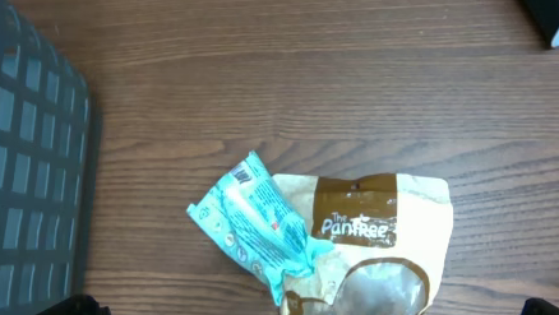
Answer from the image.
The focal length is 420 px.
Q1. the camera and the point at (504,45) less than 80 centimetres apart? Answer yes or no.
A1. Yes

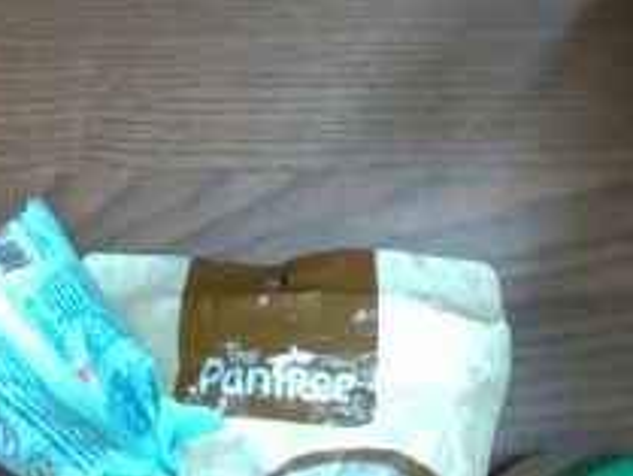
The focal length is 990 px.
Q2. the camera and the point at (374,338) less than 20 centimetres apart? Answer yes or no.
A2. No

